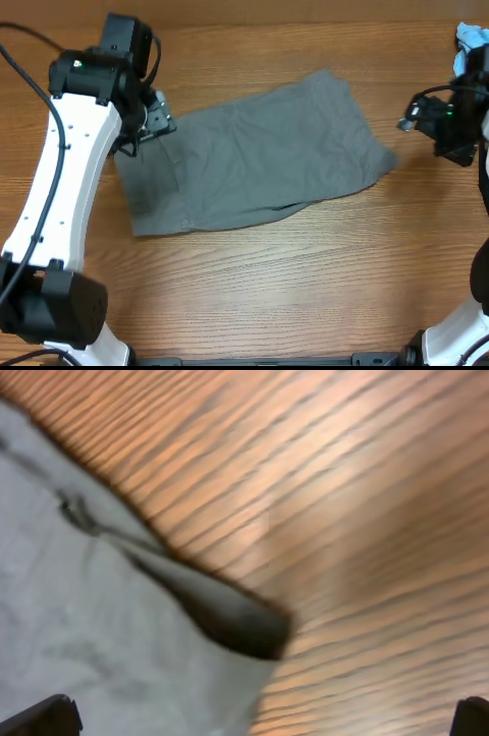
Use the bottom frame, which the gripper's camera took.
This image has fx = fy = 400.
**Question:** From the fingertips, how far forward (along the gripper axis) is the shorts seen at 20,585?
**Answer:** That'd be 14.3 cm.

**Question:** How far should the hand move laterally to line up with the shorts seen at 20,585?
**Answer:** Looks like 14.9 cm left.

